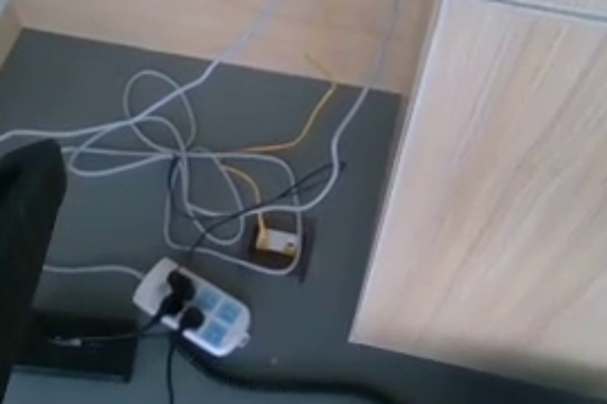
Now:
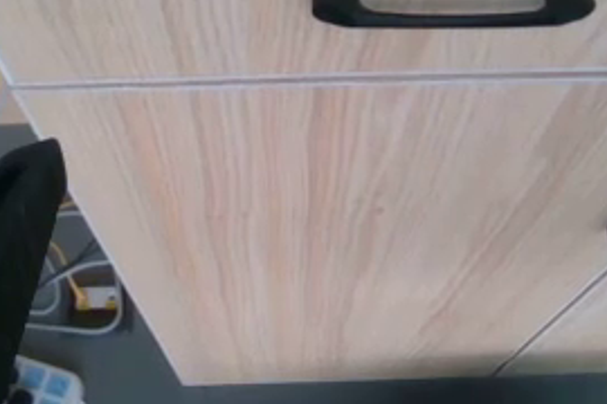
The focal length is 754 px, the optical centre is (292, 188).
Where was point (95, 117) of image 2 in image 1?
[499, 38]
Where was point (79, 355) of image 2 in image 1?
[252, 290]
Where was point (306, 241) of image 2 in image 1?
[591, 214]
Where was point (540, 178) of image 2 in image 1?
out of view
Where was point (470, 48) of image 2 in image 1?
out of view
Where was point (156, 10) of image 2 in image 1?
out of view
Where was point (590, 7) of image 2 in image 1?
out of view
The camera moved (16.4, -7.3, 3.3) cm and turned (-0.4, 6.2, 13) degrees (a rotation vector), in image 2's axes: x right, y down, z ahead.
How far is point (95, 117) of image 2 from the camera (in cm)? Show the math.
Same point in image 1: (499, 38)
Lens distortion: small
Without the rotation = (499, 38) rotated by (0.4, -6.2, -13) degrees = (376, 3)
Parallax in x = 376 - 95 = 281 px
Pixels from centre = 376 - 292 = 84 px
Depth = (focal length * move right - pixels from centre * move ahead) / parallax = (754 * 16.4 - 84 * 3.3) / 281 = (12365.6 - 277.2) / 281 = 12088.4 / 281 = 43.0 cm
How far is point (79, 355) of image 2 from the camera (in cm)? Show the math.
Same point in image 1: (252, 290)
Lens distortion: small
Without the rotation = (252, 290) rotated by (0.4, -6.2, -13) degrees = (194, 301)
Parallax in x = 194 - 79 = 115 px
Pixels from centre = 194 - 292 = -98 px
Depth = (focal length * move right - pixels from centre * move ahead) / parallax = (754 * 16.4 - (-98) * 3.3) / 115 = (12365.6 - (-323.4)) / 115 = 12689 / 115 = 110.3 cm
